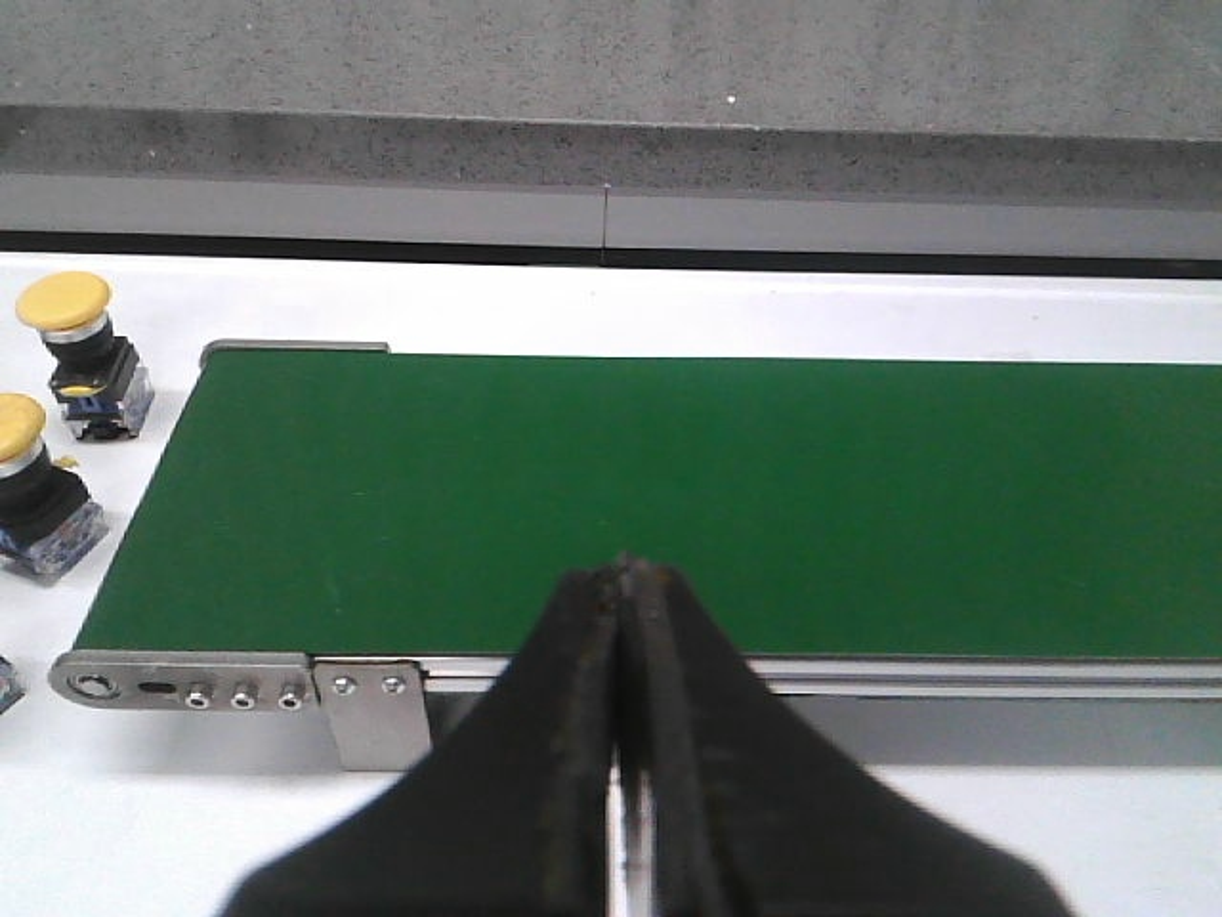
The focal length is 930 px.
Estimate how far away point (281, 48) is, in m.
0.56
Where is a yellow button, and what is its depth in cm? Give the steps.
Location: (65, 300)
Edge pixels: (18, 301), (107, 301)
Size in the image = 107 - 18 = 89 px
Actual size ~ 3.8 cm
Distance = focal length * actual size / size in the image = 930 * 3.8 / 89 = 39.7 cm
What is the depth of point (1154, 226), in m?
0.57
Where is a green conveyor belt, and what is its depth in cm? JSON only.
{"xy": [346, 501], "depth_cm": 34.5}
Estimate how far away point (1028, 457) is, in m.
0.37
